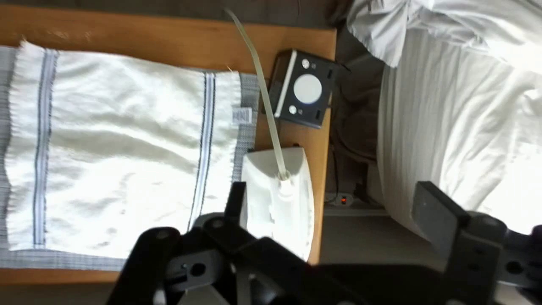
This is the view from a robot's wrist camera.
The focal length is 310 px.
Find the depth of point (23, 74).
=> 0.439 m.
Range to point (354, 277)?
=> 0.090 m.
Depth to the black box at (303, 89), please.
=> 0.452 m.
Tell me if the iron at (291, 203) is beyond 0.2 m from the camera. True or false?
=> True.
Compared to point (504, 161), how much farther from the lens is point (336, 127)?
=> 0.532 m.
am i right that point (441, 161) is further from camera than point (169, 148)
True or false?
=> True.
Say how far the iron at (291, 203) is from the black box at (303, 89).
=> 0.166 m.
